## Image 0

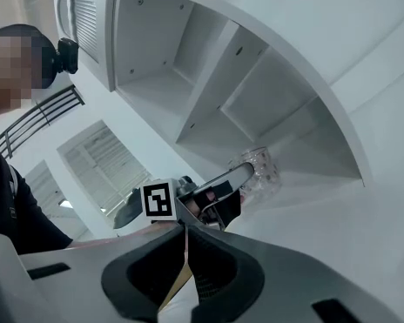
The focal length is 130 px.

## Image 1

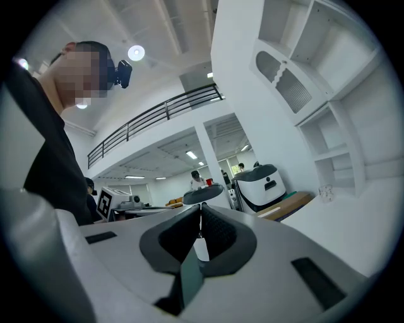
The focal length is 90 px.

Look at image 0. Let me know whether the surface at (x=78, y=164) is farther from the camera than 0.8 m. yes
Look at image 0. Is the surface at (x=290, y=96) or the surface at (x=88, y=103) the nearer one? the surface at (x=290, y=96)
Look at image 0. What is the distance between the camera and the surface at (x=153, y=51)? about 0.305 m
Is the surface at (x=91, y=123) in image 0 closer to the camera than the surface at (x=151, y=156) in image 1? yes
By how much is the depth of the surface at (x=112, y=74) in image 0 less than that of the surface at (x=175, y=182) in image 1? 4.754 m
